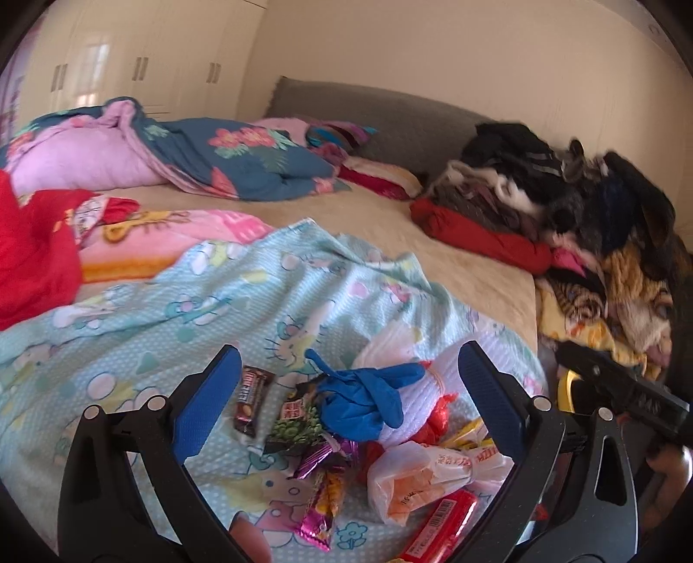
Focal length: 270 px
Q: How far would I have to move to get from the spot at pixel (241, 253) to the spot at pixel (541, 106) in a straight line?
[a] 1136 mm
[b] 1823 mm
[c] 2924 mm
A: b
Q: The spot at pixel (348, 167) — depth?
[a] 178 mm
[b] 676 mm
[c] 1317 mm
[d] 347 mm
A: c
Q: What's the distance from my viewpoint to the spot at pixel (241, 253)?
[a] 694 mm
[b] 177 mm
[c] 351 mm
A: c
